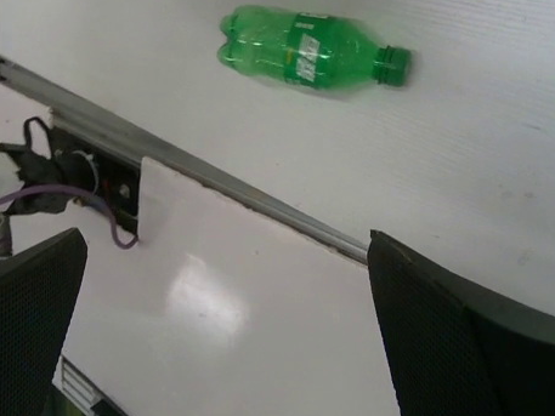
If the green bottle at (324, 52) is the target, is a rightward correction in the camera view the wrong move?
no
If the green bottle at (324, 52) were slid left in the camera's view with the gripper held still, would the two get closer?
yes
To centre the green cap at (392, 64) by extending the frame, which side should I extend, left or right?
right
